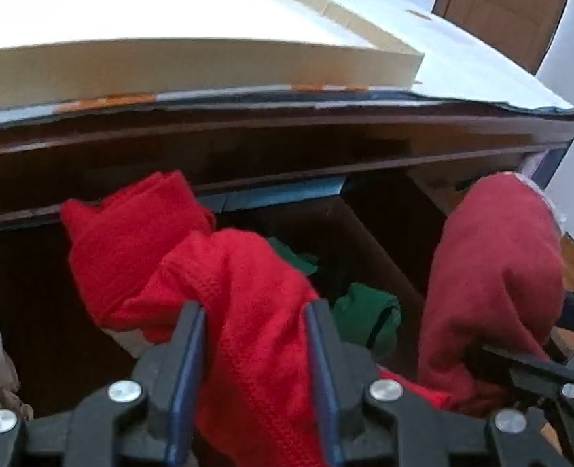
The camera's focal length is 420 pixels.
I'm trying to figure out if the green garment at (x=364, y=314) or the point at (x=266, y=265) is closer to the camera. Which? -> point at (x=266, y=265)
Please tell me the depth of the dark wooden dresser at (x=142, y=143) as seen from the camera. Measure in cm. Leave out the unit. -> 16.9
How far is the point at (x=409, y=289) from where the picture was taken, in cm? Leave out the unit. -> 34.8
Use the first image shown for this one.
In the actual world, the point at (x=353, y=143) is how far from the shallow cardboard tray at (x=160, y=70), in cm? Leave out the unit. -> 12.7
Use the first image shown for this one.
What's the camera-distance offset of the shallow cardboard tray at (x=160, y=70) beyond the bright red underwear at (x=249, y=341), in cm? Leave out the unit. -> 5.2
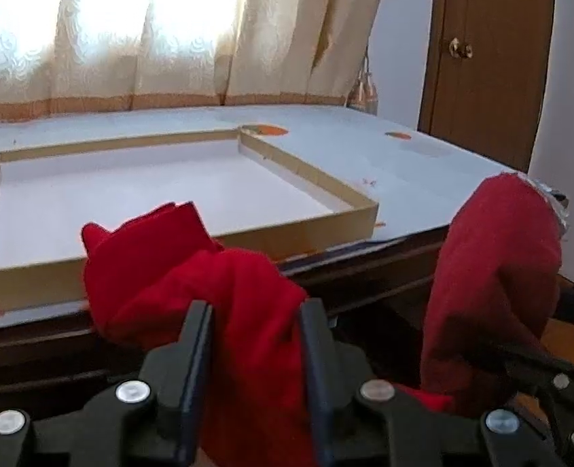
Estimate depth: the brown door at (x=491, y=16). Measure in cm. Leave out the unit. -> 112.9
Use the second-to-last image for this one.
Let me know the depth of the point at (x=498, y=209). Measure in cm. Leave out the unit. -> 17.4
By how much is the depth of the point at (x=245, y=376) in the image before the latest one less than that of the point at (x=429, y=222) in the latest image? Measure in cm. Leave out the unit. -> 25.8
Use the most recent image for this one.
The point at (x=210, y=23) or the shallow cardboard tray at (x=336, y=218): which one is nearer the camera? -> shallow cardboard tray at (x=336, y=218)
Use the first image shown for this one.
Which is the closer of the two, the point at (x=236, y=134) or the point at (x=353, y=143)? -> point at (x=236, y=134)
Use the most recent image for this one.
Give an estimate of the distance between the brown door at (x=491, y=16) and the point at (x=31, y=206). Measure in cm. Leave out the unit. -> 141.0
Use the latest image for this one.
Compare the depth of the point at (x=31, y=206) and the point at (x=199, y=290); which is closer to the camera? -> point at (x=199, y=290)
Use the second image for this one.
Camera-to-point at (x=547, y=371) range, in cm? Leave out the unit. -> 13.9
